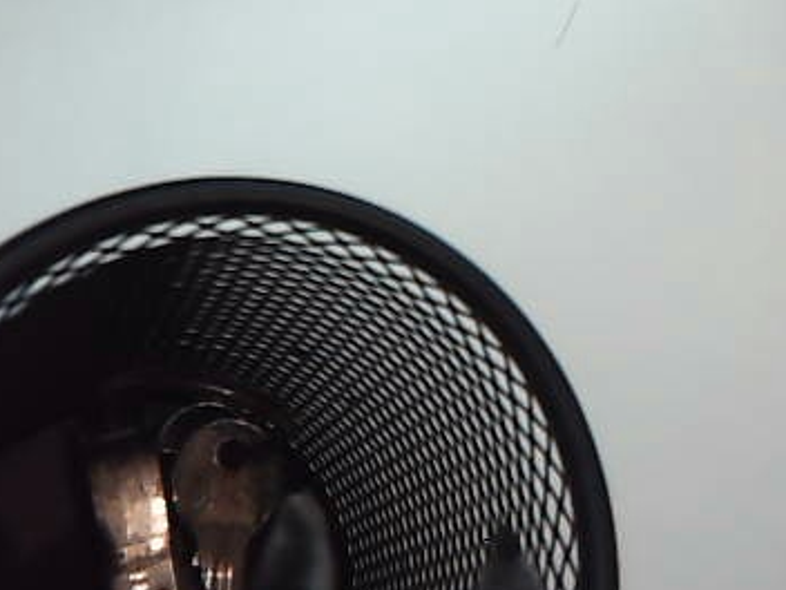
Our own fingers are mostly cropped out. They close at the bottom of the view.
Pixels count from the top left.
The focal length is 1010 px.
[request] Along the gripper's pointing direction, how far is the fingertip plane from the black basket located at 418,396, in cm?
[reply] 5.7
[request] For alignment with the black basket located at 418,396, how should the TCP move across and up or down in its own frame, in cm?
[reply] left 0.5, down 3.1
